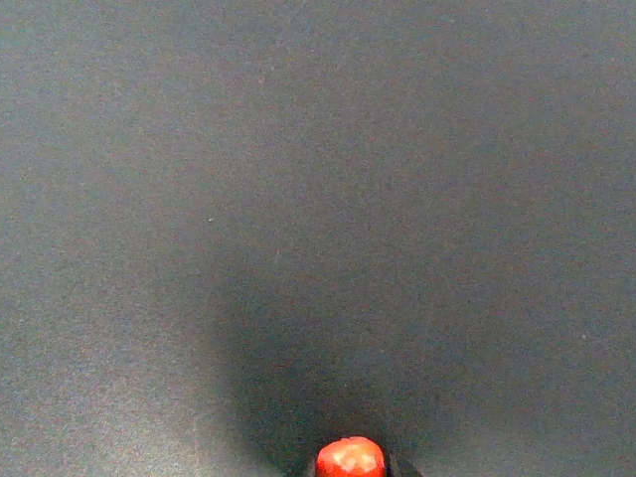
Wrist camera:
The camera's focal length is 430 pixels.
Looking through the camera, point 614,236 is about 0.11 meters away.
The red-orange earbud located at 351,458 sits 0.11 meters from the camera.
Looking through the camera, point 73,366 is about 0.11 meters away.
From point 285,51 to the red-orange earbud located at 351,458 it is 0.11 meters.
